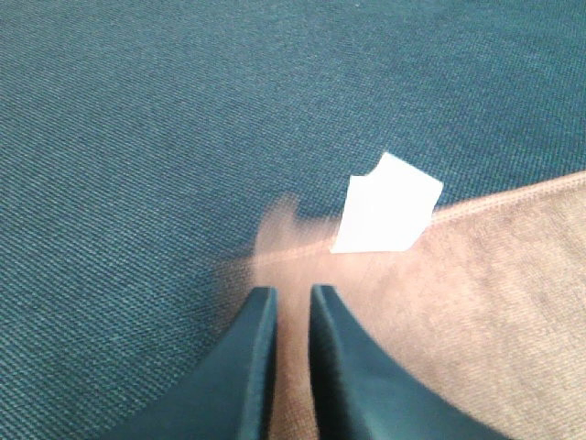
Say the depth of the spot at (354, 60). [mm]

249

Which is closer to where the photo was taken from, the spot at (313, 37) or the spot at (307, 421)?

spot at (307, 421)

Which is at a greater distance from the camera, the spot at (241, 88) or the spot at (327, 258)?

spot at (241, 88)

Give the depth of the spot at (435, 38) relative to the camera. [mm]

257

